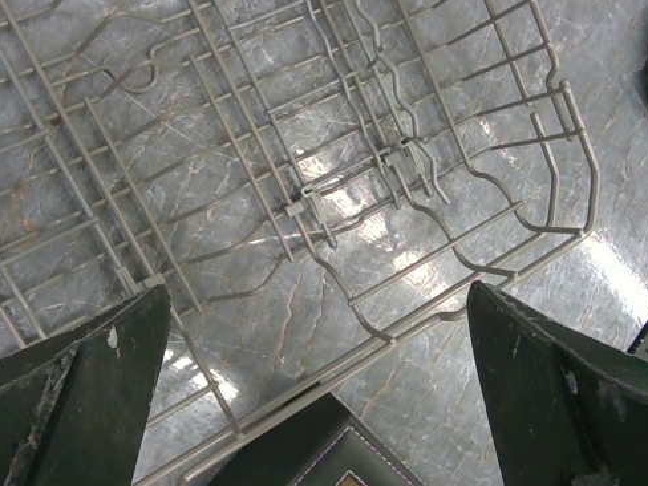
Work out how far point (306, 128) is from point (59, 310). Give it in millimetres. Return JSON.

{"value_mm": 200}

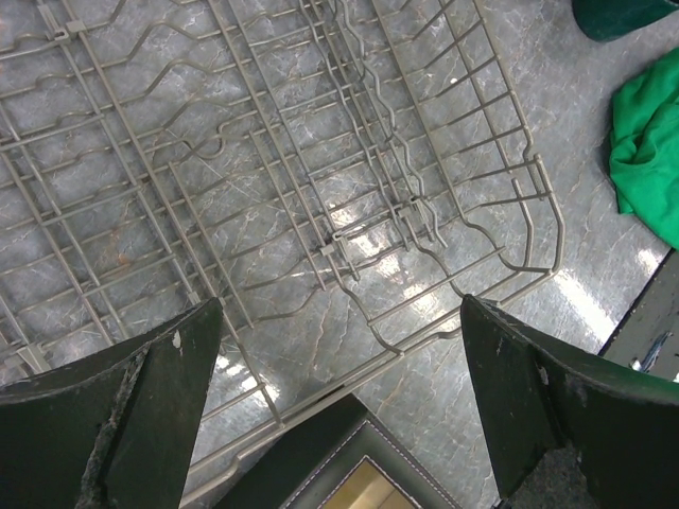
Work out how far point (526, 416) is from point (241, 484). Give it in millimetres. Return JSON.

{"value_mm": 317}

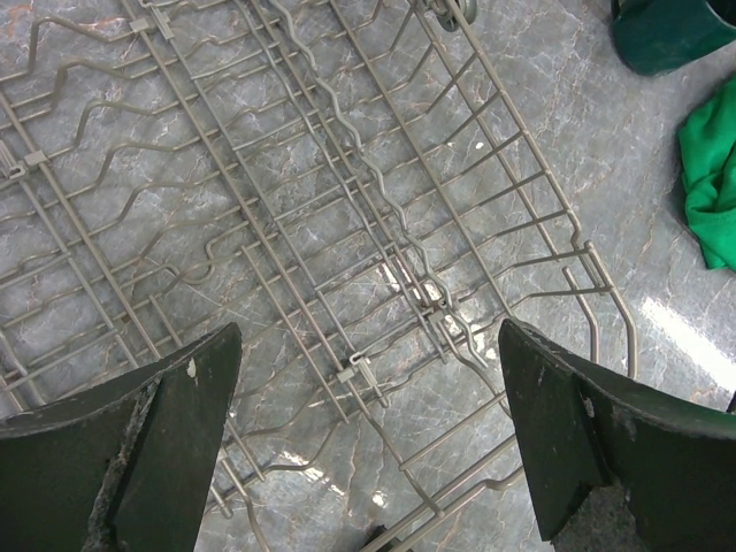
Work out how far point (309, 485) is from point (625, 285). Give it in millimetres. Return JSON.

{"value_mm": 325}

